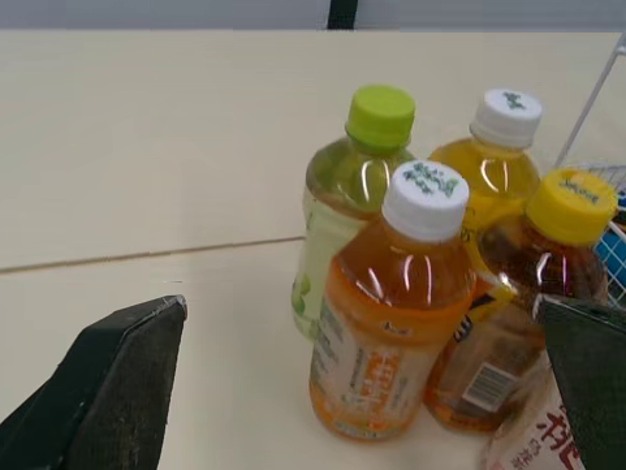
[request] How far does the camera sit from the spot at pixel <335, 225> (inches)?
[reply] 10 inches
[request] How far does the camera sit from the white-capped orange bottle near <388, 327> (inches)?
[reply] 8 inches
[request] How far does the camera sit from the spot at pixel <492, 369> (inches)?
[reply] 9 inches
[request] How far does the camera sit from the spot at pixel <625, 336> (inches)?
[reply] 3 inches
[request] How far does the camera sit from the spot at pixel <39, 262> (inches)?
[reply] 14 inches
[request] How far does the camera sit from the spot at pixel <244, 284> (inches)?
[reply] 14 inches
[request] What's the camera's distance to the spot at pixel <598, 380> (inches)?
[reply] 3 inches
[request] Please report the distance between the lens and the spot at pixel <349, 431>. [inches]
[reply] 10 inches
